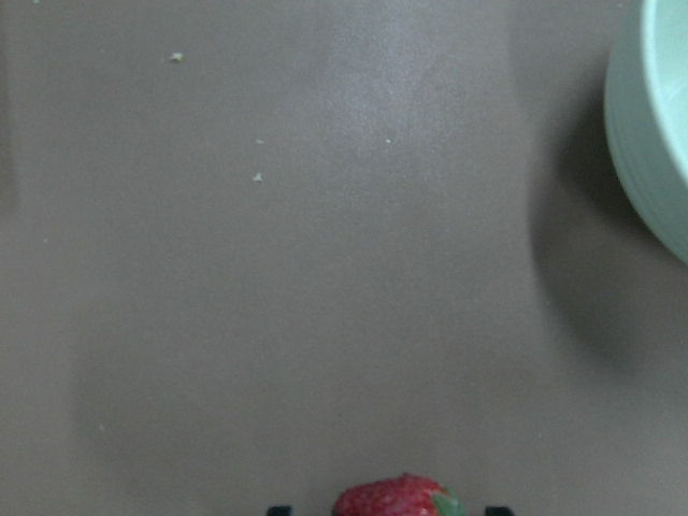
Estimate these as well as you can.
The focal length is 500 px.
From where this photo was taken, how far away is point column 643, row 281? 6.6 in.
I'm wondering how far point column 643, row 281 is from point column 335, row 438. Straight line: 4.5 in.
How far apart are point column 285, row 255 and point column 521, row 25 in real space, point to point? About 4.7 in apart.
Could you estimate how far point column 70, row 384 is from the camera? 6.2 in.
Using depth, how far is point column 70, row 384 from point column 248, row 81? Around 4.6 in.
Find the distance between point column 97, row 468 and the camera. Its depth is about 6.1 in.
